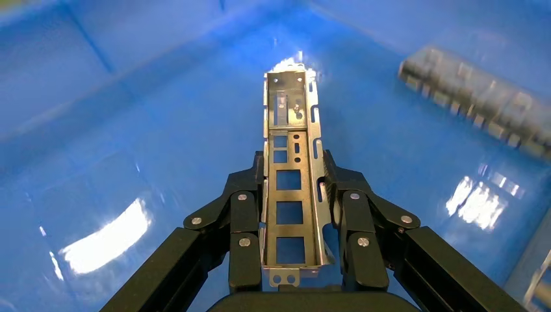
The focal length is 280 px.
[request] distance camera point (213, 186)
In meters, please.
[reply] 0.189 meters
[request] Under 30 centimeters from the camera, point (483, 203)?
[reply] yep
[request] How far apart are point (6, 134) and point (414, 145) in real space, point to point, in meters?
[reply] 0.301 meters
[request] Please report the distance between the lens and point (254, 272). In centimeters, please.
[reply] 8.5 centimeters
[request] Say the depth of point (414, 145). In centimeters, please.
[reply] 19.5 centimeters
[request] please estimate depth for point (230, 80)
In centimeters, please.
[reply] 23.8 centimeters
